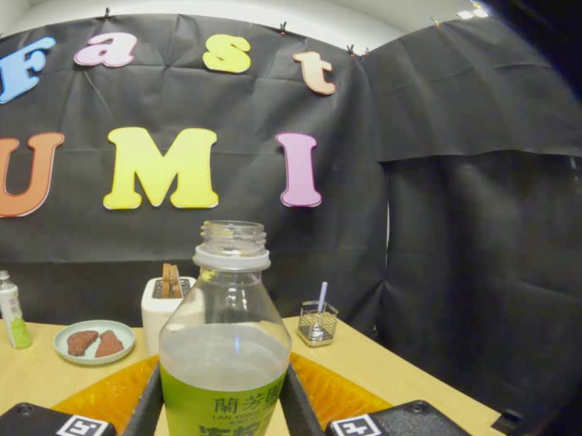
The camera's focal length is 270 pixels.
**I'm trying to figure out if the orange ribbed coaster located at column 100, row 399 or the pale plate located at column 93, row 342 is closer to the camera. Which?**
orange ribbed coaster

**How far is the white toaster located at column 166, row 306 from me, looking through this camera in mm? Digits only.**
408

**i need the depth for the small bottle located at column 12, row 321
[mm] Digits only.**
283

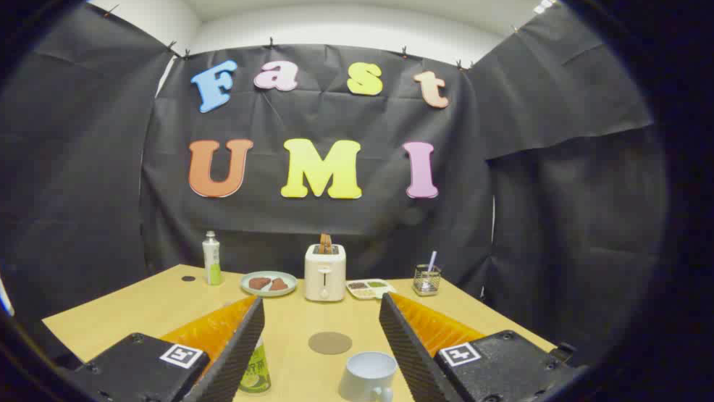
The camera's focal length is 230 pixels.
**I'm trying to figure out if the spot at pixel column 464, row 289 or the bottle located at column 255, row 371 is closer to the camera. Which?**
bottle located at column 255, row 371

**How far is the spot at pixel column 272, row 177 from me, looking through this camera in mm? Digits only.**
947

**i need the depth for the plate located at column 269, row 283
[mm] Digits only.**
724

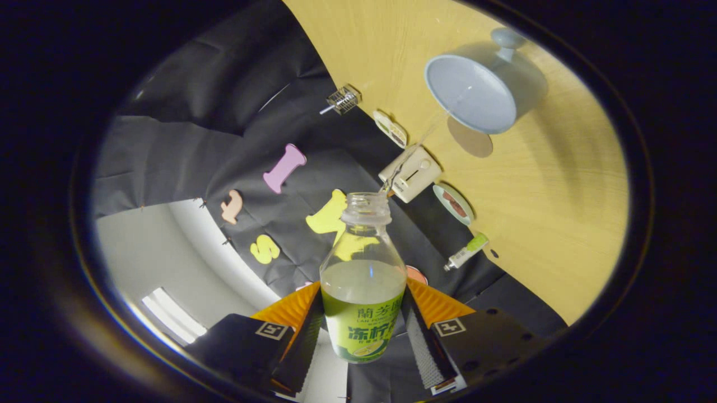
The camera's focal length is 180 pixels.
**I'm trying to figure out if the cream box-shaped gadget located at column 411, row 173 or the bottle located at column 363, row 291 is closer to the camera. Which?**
bottle

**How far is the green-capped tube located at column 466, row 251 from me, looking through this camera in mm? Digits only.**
541

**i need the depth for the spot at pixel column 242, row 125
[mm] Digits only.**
808

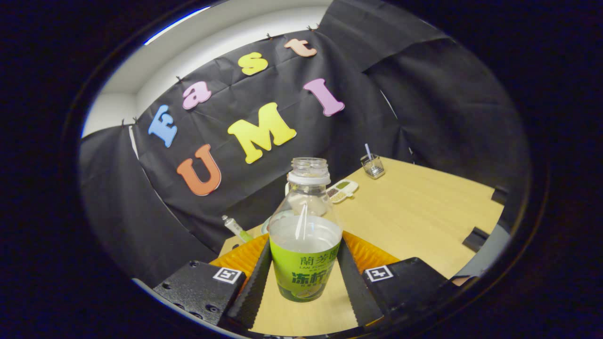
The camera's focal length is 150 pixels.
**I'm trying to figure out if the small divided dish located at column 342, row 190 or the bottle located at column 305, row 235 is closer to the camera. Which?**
bottle

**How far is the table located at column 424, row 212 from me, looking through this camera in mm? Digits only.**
309

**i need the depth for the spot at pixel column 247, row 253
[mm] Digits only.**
94

